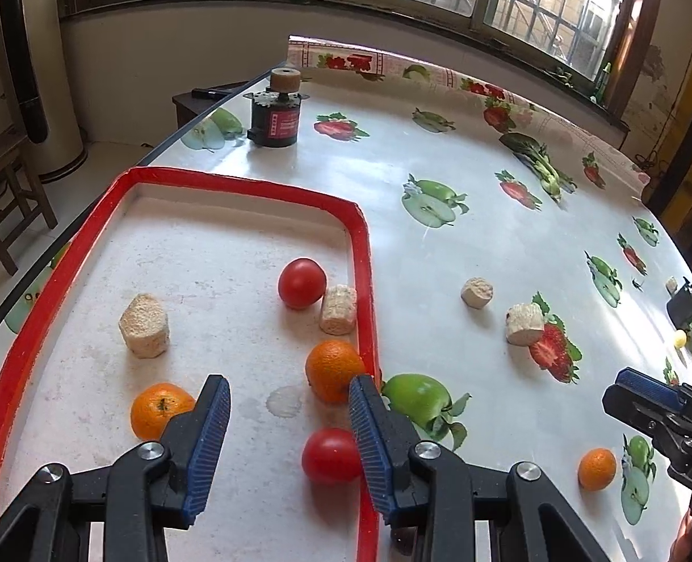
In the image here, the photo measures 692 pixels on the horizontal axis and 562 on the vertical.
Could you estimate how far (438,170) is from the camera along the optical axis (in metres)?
0.43

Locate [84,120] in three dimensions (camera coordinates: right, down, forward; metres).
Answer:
(-1.500, -0.996, 1.491)

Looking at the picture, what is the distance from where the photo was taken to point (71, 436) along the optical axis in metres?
0.14

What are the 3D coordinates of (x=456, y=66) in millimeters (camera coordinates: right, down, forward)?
(471, -839, 1150)

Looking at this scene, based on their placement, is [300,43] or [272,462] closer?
[272,462]

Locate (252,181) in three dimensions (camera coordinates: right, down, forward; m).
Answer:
(-0.076, -0.083, 0.275)

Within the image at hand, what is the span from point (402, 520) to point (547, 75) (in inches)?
61.43

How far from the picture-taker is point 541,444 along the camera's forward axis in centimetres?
21.7

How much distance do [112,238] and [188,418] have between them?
0.22 meters

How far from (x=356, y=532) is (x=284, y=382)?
0.327 feet

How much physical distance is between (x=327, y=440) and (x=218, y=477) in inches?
2.43

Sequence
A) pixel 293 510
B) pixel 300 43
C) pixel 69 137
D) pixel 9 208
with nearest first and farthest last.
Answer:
pixel 293 510 → pixel 300 43 → pixel 9 208 → pixel 69 137

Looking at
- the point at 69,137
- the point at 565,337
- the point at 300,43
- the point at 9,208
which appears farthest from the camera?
the point at 69,137

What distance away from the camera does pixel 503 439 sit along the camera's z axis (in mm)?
215

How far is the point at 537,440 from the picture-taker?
218 mm

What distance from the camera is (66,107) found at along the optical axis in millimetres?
1227

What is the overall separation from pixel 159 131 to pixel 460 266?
184.0 centimetres

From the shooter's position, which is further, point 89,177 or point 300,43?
point 89,177

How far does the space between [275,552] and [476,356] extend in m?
0.20

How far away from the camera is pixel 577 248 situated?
40.4cm

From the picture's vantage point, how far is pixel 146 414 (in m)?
0.14

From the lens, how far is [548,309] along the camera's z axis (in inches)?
12.23

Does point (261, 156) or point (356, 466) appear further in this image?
point (261, 156)
